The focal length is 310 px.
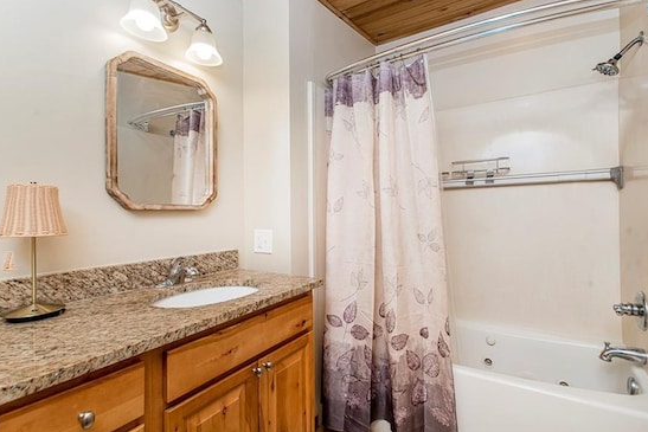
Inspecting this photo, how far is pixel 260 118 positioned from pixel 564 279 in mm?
2035

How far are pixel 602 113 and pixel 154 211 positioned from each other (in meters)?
2.43

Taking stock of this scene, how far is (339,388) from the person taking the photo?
5.45 feet

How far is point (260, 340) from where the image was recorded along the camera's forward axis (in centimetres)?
113

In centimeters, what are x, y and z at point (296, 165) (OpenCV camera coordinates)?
(-14, -28, 171)

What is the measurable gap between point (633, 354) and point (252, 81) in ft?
7.58

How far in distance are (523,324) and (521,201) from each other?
2.57 feet

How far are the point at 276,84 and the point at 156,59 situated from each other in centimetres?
57

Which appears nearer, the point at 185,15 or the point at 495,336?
the point at 185,15

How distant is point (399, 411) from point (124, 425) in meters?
1.21

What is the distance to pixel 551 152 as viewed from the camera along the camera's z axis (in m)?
1.87

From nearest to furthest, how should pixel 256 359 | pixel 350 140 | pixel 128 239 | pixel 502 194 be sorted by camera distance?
pixel 256 359 → pixel 128 239 → pixel 350 140 → pixel 502 194

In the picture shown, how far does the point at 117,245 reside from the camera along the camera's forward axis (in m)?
1.31

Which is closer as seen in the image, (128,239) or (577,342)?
(128,239)

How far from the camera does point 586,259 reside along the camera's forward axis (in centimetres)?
180

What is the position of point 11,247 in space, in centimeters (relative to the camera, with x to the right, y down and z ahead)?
(-101, 10, 105)

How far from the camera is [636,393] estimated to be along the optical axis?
132 cm

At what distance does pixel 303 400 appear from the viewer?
1.34 meters

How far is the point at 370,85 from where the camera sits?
167cm

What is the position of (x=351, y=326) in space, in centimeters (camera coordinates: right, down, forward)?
(15, 58, 165)

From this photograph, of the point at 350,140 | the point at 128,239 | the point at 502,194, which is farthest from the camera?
the point at 502,194

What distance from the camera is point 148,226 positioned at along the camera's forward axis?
55.5 inches

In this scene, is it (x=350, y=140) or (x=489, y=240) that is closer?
(x=350, y=140)
